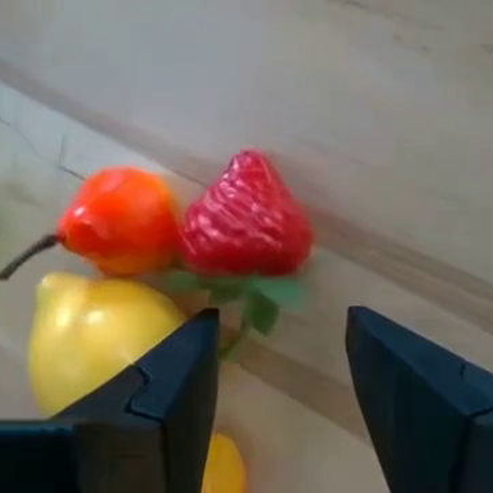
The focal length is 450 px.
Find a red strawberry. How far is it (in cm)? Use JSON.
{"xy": [247, 221], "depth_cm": 10.3}
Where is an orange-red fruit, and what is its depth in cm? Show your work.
Pixel: (119, 221)
Opposite edges: (119, 167), (119, 274)
Size in pixels = 274 − 167 = 107 px
True size ≈ 2.9 cm
Distance = focal length × true size ÷ size in pixels = 450 × 2.9 ÷ 107 = 12.2 cm
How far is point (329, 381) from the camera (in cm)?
12.6
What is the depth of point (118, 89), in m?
0.138
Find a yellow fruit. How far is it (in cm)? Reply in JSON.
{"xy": [96, 336], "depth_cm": 10.9}
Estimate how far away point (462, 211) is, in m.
0.110
